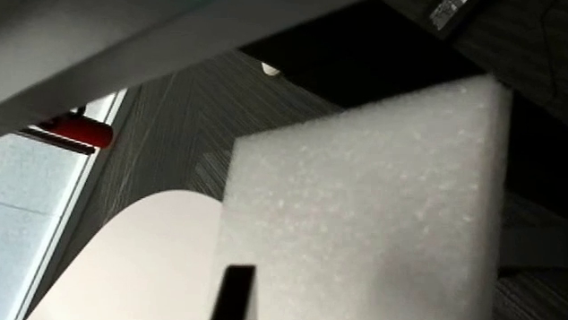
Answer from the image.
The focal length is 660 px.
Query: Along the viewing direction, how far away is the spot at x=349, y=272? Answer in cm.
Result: About 18 cm.
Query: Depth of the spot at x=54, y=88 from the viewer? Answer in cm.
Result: That's 19 cm.
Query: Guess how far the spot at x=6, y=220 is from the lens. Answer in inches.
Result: It's about 102 in away.
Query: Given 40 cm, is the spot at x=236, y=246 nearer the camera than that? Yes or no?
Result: yes
